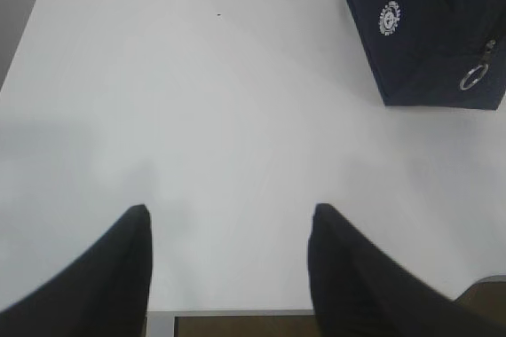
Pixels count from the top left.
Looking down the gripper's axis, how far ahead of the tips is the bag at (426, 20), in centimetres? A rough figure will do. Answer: Roughly 26 cm.
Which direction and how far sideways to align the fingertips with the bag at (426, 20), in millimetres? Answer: Right 159 mm.
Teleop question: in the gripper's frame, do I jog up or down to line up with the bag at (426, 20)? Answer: Up.
